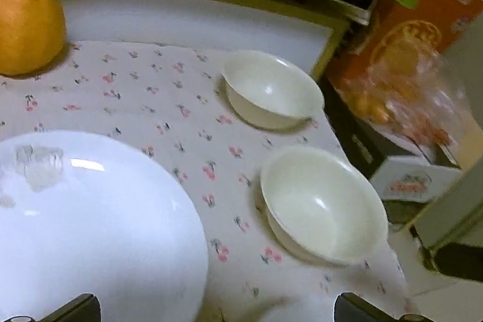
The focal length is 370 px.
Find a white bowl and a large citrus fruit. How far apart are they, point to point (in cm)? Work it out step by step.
White bowl: at (271, 94), depth ≈ 41.0 cm
Large citrus fruit: at (20, 33), depth ≈ 27.7 cm
Difference across the image ≈ 24.2 cm
Depth difference = 41.0 - 27.7 = 13.3 cm
Distance = √(difference across the image² + depth difference²) = √(24.2² + 13.3²) = 27.6 cm
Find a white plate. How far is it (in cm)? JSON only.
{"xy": [115, 230], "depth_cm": 24.1}
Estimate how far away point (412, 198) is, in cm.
69.4
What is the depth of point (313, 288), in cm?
28.2
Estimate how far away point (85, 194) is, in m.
0.245
